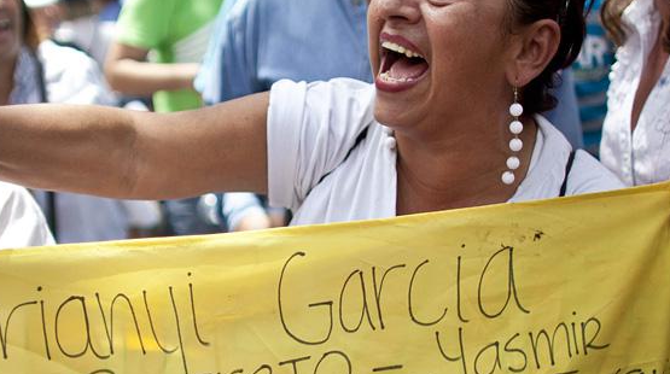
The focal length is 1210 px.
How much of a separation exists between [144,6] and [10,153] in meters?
3.43

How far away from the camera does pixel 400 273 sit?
2261 millimetres

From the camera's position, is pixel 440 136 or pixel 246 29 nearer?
pixel 440 136

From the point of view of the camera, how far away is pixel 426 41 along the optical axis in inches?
94.6

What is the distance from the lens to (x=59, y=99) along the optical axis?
495cm

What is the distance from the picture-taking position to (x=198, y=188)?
2502 mm

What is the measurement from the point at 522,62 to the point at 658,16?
1.78 ft

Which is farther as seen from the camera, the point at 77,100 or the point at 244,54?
the point at 77,100

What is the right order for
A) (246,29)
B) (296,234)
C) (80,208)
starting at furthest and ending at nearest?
1. (80,208)
2. (246,29)
3. (296,234)

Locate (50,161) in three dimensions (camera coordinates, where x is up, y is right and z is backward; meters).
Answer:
(0.05, -0.56, -2.34)

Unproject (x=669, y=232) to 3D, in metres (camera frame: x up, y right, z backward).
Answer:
(-0.09, 0.64, -2.36)

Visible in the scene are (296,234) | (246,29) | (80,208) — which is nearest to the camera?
(296,234)

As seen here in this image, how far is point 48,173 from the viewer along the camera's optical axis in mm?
2354

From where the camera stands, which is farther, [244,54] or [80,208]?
[80,208]

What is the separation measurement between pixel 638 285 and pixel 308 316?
2.11ft

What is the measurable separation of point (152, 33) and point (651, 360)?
3689mm

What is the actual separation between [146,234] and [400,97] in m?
4.33

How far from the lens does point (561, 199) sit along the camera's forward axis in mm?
2338

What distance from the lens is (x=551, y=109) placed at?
8.59ft

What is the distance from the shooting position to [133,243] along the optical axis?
219 centimetres

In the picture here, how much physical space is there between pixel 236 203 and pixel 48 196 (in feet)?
3.26

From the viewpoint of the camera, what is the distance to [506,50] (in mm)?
2468

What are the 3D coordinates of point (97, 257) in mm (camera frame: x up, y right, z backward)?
(-129, -436, -2195)
